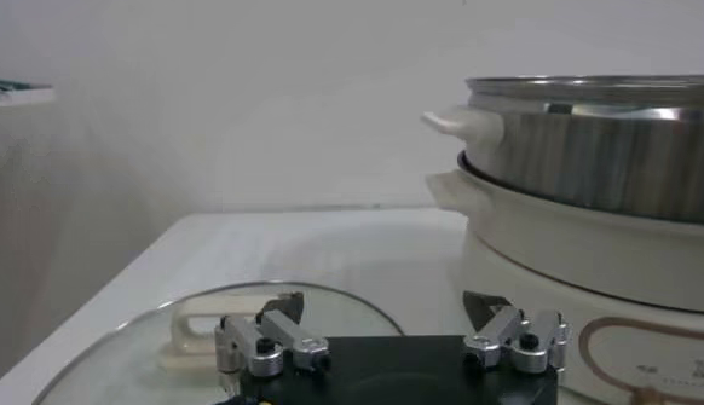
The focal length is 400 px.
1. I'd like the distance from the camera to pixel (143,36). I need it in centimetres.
approximately 60 centimetres
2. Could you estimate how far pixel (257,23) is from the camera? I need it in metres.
approximately 0.59 metres
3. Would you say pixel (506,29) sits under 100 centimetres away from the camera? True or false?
true
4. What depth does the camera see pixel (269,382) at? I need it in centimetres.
approximately 15 centimetres
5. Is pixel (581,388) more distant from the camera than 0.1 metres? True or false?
true
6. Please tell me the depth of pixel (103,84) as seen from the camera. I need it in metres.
approximately 0.62 metres
